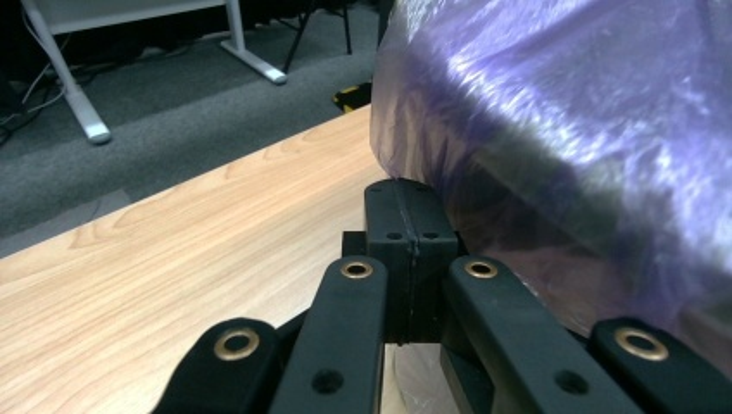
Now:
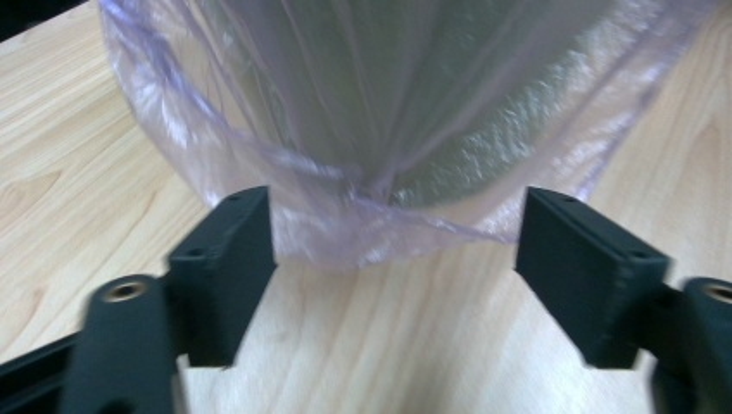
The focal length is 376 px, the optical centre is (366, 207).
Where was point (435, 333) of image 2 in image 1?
out of view
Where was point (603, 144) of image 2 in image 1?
out of view
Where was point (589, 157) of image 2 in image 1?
out of view
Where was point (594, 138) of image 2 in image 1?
out of view
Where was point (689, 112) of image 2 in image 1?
out of view
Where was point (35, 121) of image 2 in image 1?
[242, 290]
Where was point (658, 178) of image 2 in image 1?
out of view
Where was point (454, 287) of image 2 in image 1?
out of view
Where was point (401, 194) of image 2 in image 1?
out of view
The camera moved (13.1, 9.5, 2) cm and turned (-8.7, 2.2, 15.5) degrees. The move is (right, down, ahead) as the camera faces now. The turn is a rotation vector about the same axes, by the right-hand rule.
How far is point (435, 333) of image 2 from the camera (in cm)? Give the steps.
Same point in image 1: out of view, so can't triangulate
Estimated depth ≈ 14.6 cm
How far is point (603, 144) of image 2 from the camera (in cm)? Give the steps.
Same point in image 1: out of view, so can't triangulate
Estimated depth ≈ 18.3 cm
